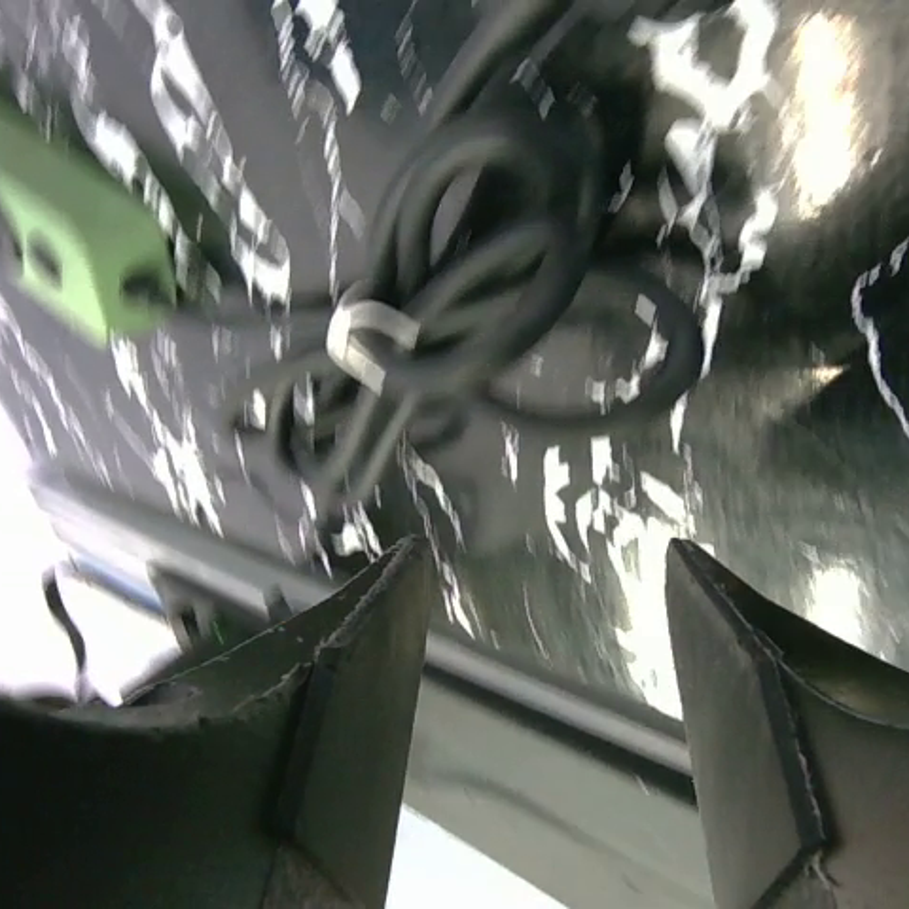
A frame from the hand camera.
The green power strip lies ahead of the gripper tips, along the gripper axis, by 5 in.
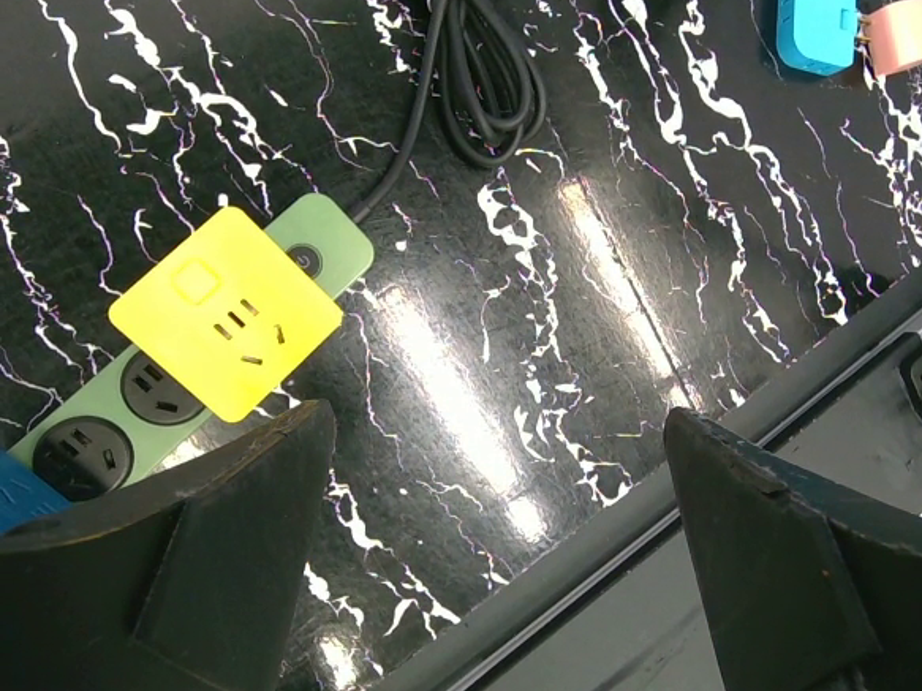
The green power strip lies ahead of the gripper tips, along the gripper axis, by 6 in.
